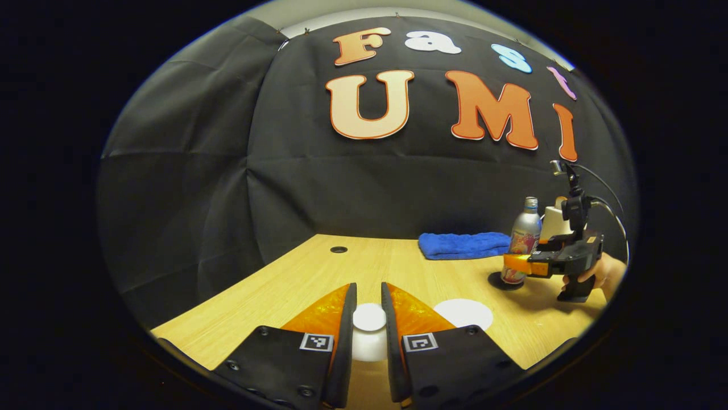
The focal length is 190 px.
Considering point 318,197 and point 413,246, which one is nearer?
point 413,246

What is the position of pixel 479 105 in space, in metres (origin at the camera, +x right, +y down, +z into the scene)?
(0.388, -0.395, 0.432)

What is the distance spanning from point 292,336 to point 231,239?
0.676 metres

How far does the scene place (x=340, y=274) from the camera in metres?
0.417

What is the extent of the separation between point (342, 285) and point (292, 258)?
0.212 metres

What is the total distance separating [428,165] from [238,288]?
655mm

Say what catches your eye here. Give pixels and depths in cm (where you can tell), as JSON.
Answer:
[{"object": "white teacup lid", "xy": [368, 319], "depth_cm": 9.3}, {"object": "bottle", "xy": [524, 236]}, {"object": "coaster", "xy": [497, 281], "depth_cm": 30.5}, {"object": "wooden table", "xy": [295, 285], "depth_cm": 34.6}]

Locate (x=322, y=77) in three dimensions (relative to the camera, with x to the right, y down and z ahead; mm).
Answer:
(-175, -618, 559)

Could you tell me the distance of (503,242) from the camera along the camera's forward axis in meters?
0.445

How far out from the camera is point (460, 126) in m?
0.485

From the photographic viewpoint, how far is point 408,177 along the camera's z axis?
0.588 m

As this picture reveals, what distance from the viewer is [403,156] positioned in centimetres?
57.4

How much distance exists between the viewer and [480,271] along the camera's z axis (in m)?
0.372

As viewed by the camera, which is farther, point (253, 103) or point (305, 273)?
point (253, 103)

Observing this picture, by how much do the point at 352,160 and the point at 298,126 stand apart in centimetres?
28.0

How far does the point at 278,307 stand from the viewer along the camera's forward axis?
252 millimetres

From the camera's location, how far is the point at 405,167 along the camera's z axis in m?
0.582

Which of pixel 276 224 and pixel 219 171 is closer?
pixel 219 171
